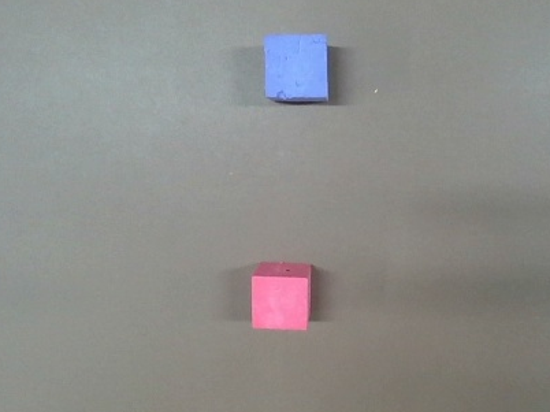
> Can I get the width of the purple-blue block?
2.4 inches
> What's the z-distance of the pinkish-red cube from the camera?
22.1 inches
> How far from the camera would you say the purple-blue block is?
20.3 inches
